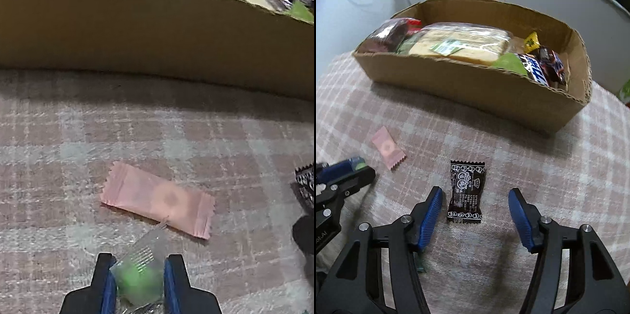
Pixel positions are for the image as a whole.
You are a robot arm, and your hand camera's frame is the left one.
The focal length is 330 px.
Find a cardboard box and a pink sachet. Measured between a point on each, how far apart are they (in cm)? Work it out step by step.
Cardboard box: pixel (147, 37), depth ≈ 14.3 cm
Pink sachet: pixel (158, 201), depth ≈ 14.0 cm
Gap across the image ≈ 7.5 cm
Depth gap = 14.3 - 14.0 = 0.3 cm
Distance = sqrt(gap across the image^2 + depth gap^2) = sqrt(7.5^2 + 0.3^2) = 7.5 cm
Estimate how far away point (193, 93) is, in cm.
17.6
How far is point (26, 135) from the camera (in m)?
0.144
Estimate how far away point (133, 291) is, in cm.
12.1
